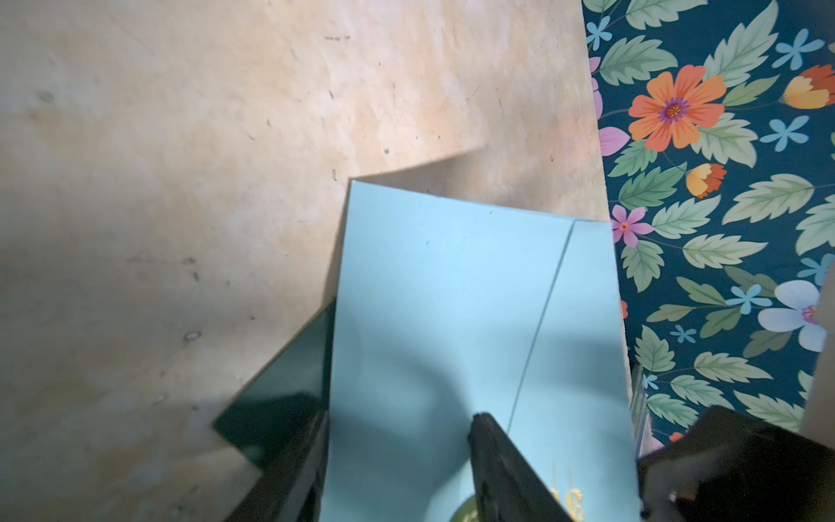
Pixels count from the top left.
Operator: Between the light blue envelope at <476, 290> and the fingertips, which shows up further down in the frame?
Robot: the fingertips
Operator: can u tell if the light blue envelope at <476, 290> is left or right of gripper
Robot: right
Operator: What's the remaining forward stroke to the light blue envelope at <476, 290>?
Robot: 0.8 in
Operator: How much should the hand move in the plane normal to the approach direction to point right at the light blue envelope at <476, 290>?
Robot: right: 0.9 in / up: 1.4 in
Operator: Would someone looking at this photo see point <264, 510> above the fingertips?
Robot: no
